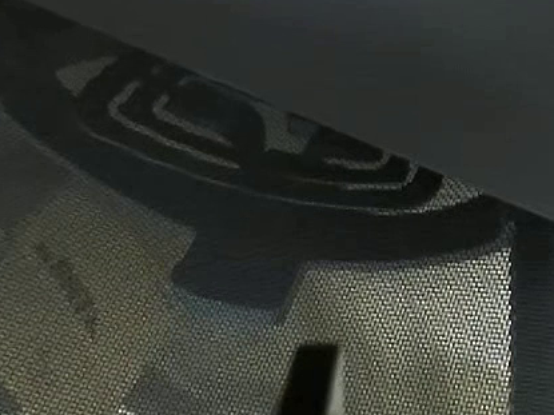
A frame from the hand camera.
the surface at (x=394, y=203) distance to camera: 24.5 in
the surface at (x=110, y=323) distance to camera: 24.5 in
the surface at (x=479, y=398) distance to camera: 21.0 in
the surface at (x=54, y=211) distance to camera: 25.4 in
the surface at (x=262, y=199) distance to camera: 25.5 in
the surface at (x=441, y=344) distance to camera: 22.4 in
